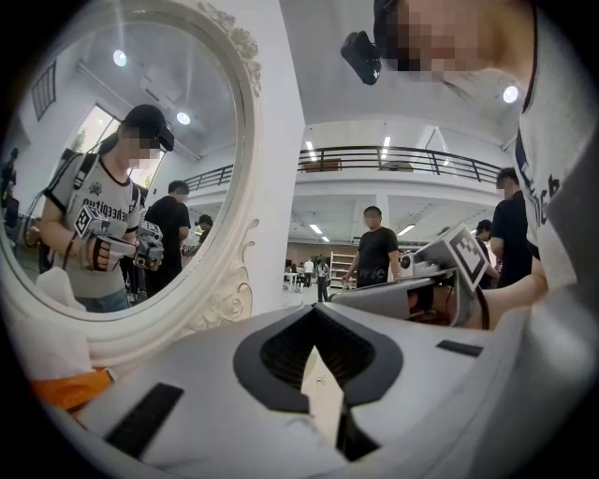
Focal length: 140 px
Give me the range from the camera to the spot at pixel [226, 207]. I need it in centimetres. Approximately 29.8cm.
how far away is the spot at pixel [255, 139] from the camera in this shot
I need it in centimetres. Approximately 30.8cm.
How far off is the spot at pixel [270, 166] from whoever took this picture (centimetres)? Approximately 43.5cm.
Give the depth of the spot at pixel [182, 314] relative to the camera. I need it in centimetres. Approximately 17.5cm.
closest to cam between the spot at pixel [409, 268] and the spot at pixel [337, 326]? The spot at pixel [337, 326].
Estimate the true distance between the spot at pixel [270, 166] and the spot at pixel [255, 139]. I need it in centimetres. Approximately 12.8cm.
